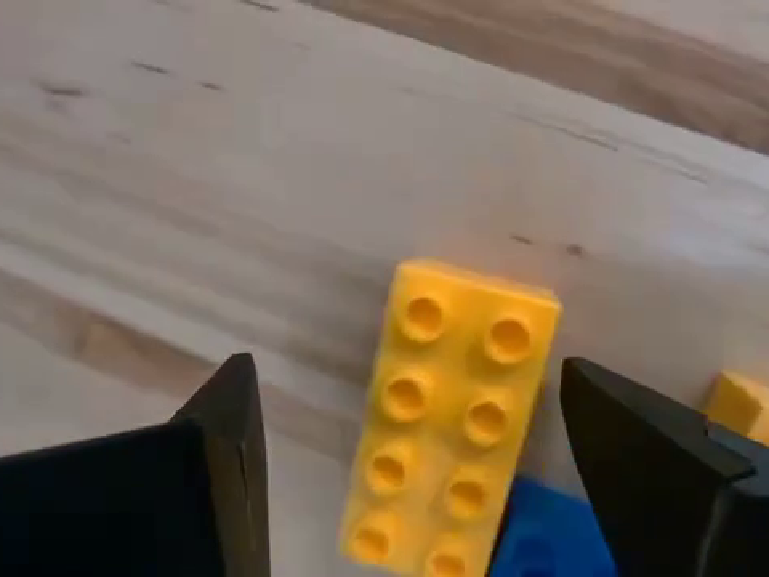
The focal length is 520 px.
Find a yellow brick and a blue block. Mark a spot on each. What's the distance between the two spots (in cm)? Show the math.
Yellow brick: at (468, 329), depth ≈ 10.0 cm
Blue block: at (550, 542), depth ≈ 11.3 cm
Difference across the image ≈ 5.2 cm
Depth difference = 11.3 - 10.0 = 1.3 cm
Straight-line distance = √(difference across the image² + depth difference²) = √(5.2² + 1.3²) = 5.4 cm
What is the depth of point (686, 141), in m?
0.10
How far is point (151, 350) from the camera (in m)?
0.13
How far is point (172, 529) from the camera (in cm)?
5.5
